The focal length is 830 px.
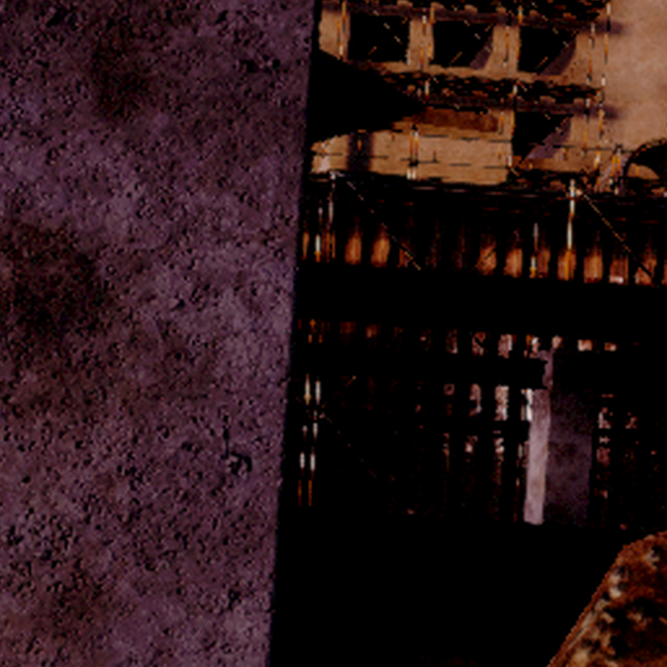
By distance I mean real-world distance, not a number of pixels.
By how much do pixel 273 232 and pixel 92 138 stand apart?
0.24m

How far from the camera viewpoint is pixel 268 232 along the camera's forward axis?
978 mm

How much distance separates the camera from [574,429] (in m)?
11.5

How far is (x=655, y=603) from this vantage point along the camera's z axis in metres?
2.97

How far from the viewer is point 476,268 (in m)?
16.4

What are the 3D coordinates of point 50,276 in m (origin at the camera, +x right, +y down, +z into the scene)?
(-0.33, -0.06, 0.93)

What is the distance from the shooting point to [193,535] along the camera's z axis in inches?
36.3

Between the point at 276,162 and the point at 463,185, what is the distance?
551 inches

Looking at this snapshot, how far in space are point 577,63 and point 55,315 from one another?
150ft

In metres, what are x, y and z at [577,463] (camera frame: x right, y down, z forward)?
(3.16, 1.79, 11.44)

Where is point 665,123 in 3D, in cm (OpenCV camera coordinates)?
(1536, -961, 4362)

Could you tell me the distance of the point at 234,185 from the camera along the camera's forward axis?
978 millimetres

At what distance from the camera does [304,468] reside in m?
15.2

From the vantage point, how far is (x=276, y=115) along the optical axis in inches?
39.2

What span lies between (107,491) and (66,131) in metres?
0.42

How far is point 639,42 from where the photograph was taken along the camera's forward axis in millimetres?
43906
